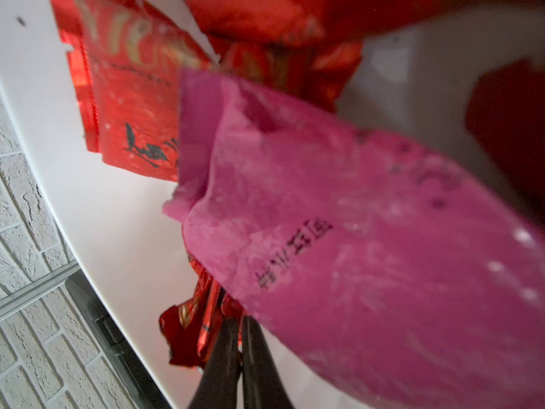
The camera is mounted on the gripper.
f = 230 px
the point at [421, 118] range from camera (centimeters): 6.6
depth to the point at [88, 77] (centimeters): 6.0
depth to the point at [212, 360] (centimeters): 6.3
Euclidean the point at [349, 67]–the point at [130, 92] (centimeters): 6.1
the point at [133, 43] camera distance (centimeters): 5.2
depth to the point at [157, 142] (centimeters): 6.8
